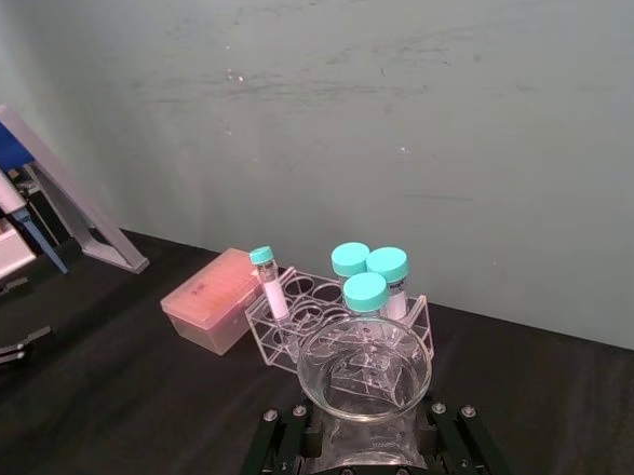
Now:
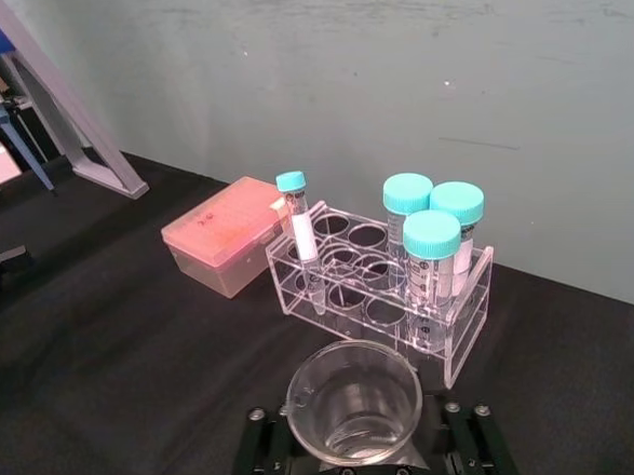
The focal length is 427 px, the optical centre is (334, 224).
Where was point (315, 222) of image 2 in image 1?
[287, 286]
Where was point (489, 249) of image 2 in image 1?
[422, 298]
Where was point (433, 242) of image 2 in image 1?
[364, 299]
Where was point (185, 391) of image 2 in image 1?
[185, 438]
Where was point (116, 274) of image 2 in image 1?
[123, 343]
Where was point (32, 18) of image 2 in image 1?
[41, 113]
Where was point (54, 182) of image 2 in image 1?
[67, 265]
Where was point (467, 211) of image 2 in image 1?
[392, 270]
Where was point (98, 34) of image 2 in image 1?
[100, 123]
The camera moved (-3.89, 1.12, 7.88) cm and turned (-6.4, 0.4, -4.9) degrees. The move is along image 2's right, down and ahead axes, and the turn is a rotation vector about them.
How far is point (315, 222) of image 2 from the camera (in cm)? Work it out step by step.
Same point in image 1: (287, 286)
Lens distortion: small
With the camera's turn undone = (287, 286) rotated by (6.4, -0.4, 4.9) degrees = (281, 234)
Disparity in x = 281 - 315 = -34 px
Pixels from centre = 281 - 334 = -53 px
Depth = (focal length × move right - pixels from centre × move ahead) / disparity = (427 × (-3.89) - (-53) × 7.88) / (-34) = (-1661.03 - (-417.64)) / (-34) = -1243.39 / (-34) = 36.6 cm
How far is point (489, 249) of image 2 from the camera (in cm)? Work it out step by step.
Same point in image 1: (422, 298)
Lens distortion: small
With the camera's turn undone = (422, 298) rotated by (6.4, -0.4, 4.9) degrees = (413, 257)
Disparity in x = 413 - 489 = -76 px
Pixels from centre = 413 - 334 = 79 px
Depth = (focal length × move right - pixels from centre × move ahead) / disparity = (427 × (-3.89) - 79 × 7.88) / (-76) = (-1661.03 - 622.52) / (-76) = -2283.55 / (-76) = 30.0 cm
